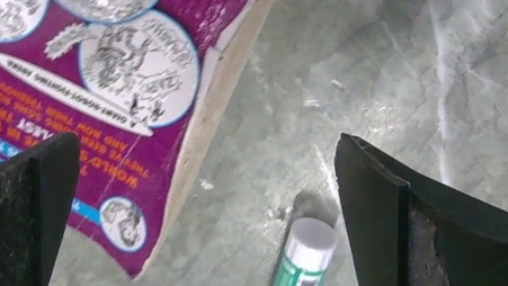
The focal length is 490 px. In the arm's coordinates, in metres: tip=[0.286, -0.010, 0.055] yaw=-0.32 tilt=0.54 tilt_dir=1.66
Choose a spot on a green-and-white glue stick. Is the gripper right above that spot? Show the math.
Green-and-white glue stick: pixel (292, 285)
Spot straight below the gripper: (240, 88)
Offset right in the picture: about 0.026 m
Offset up in the picture: about -0.081 m
Picture right, in the arm's axes = (cos(yaw), sin(yaw)) = (cos(-0.32), sin(-0.32)) = (0.949, -0.315)
Picture up, in the arm's axes = (-sin(yaw), cos(yaw)) = (0.315, 0.949)
Move = offset right * picture right + offset up * picture up = 0.026 * (0.949, -0.315) + (-0.081) * (0.315, 0.949) = (-0.001, -0.085) m
New position = tip + move = (0.286, -0.010) + (-0.001, -0.085) = (0.285, -0.095) m
Length of the move = sqrt((-0.001)^2 + (-0.085)^2) = 0.085 m
Lined up (within 0.02 m)? 0.085 >= 0.02, so no
